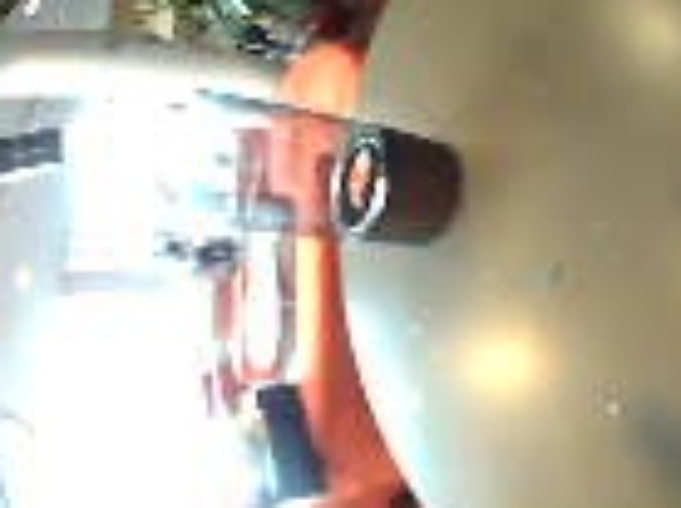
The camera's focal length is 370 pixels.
The spot at <199, 61> — depth?
267 centimetres.
If you stretched a string from the spot at <569, 155> straight to the spot at <619, 204>, how long would it be?
6 centimetres.
Is the spot at <155, 342> nearer the camera than the spot at <377, 308>, or is it the reverse?
The spot at <377, 308>.
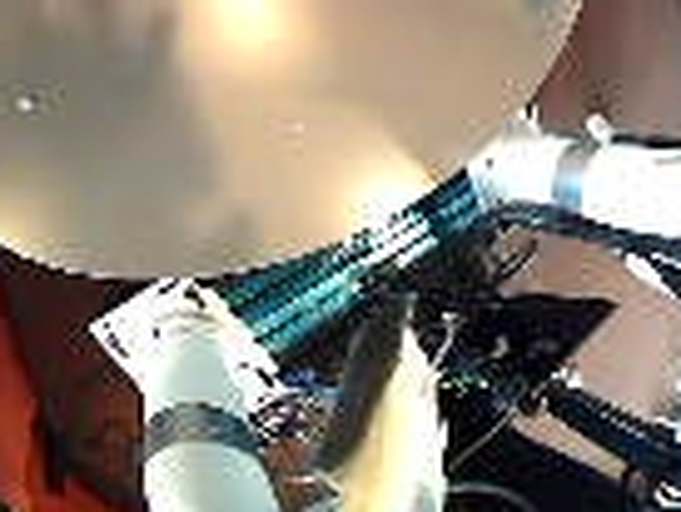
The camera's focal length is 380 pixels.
The spot at <375, 171> — depth?
33 centimetres.
If you stretched a string from the spot at <226, 27> straight to the spot at <191, 285>, how long would it be?
23 centimetres.
Is the spot at <191, 285> nearer the camera than the spot at <584, 181>, or is it the reverse?
The spot at <584, 181>.
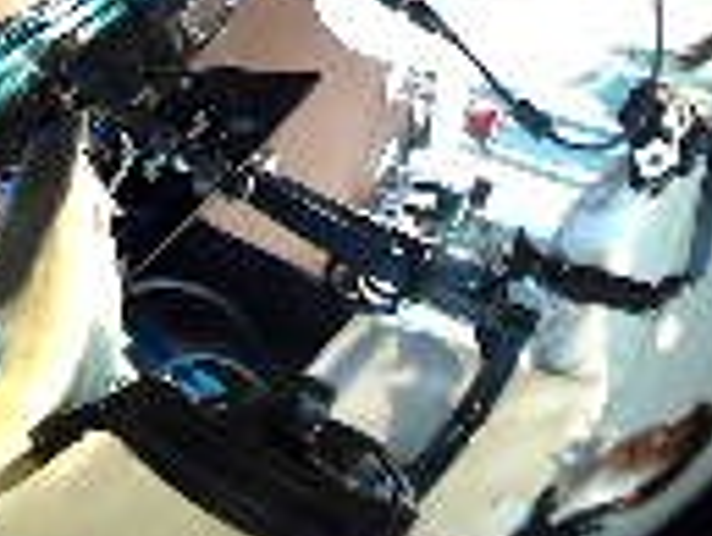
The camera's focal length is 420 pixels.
The spot at <190, 163> — depth?
31 centimetres.
If you stretched a string from the spot at <190, 163> straight to the spot at <339, 69>, how long would it be?
256 centimetres.
Is the spot at <339, 69> nearer the camera than the spot at <356, 256>, or is it the reverse?
The spot at <356, 256>.
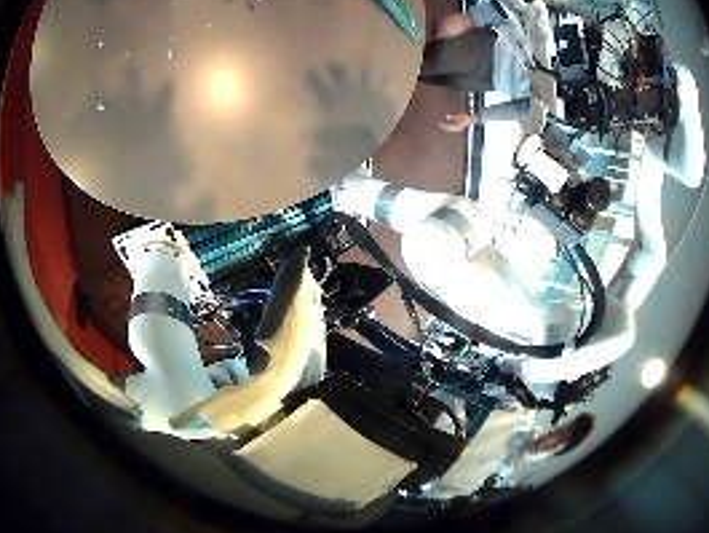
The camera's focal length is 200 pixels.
The spot at <365, 145> — depth?
36 centimetres.
If you stretched a string from the spot at <397, 17> straight to the spot at <266, 245>, how long would it be?
58 centimetres.
Is the spot at <228, 202> nearer the camera than the spot at <252, 255>, or is it the reverse?
The spot at <228, 202>.
